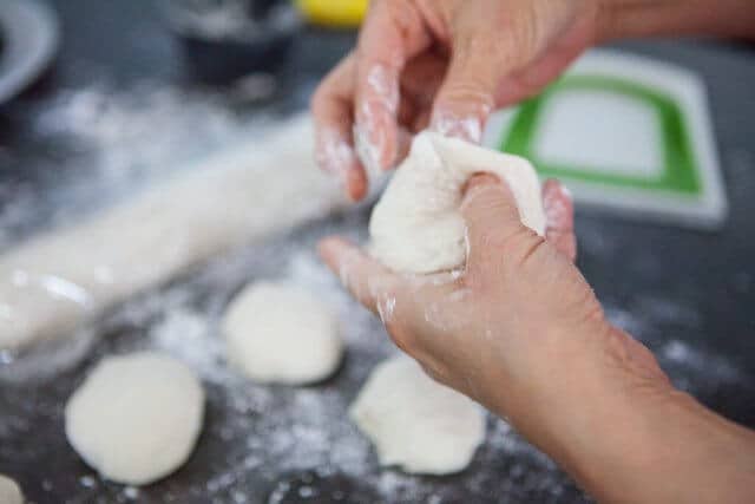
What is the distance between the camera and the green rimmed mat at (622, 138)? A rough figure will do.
666mm
